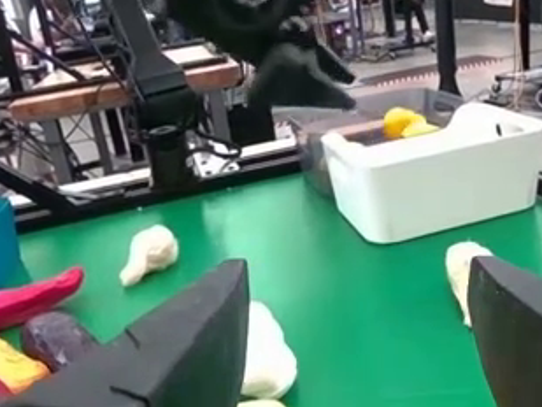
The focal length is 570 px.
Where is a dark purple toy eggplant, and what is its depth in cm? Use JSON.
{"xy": [57, 341], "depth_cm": 38.3}
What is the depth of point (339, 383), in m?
0.366
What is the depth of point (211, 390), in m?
0.081
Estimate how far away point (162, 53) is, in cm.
69.8
